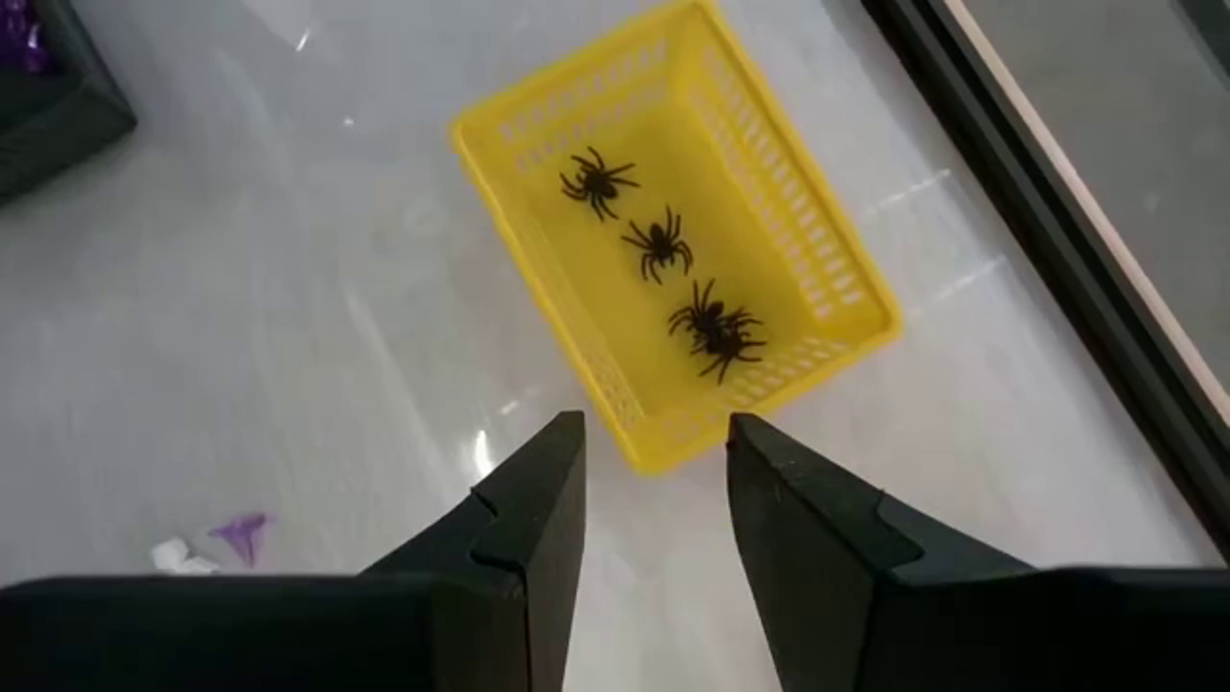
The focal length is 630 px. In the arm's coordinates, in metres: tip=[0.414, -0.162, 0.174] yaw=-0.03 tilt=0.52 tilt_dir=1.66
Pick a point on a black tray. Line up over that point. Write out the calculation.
Black tray: pixel (66, 114)
Spot straight below the gripper: (663, 444)
Error right in the image: about -0.245 m
Error up in the image: about 0.133 m
Image right, in the arm's axes = (cos(yaw), sin(yaw)) = (cos(-0.03), sin(-0.03)) = (1.000, -0.030)
Image up, in the arm's axes = (-sin(yaw), cos(yaw)) = (0.030, 1.000)
Move = error right * image right + error up * image up = -0.245 * (1.000, -0.030) + 0.133 * (0.030, 1.000) = (-0.241, 0.140) m
Target = tip + move = (0.414, -0.162) + (-0.241, 0.140) = (0.173, -0.022) m
Length of the move = sqrt((-0.241)^2 + 0.140^2) = 0.279 m
Lined up already (within 0.02 m)? 0.279 >= 0.02, so no
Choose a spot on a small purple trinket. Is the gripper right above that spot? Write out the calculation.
Small purple trinket: pixel (241, 531)
Spot straight below the gripper: (663, 444)
Error right in the image: about -0.187 m
Error up in the image: about -0.041 m
Image right, in the arm's axes = (cos(yaw), sin(yaw)) = (cos(-0.03), sin(-0.03)) = (1.000, -0.030)
Image up, in the arm's axes = (-sin(yaw), cos(yaw)) = (0.030, 1.000)
Move = error right * image right + error up * image up = -0.187 * (1.000, -0.030) + (-0.041) * (0.030, 1.000) = (-0.188, -0.035) m
Target = tip + move = (0.414, -0.162) + (-0.188, -0.035) = (0.226, -0.197) m
Length of the move = sqrt((-0.188)^2 + (-0.035)^2) = 0.191 m
Lined up (within 0.02 m)? 0.191 >= 0.02, so no
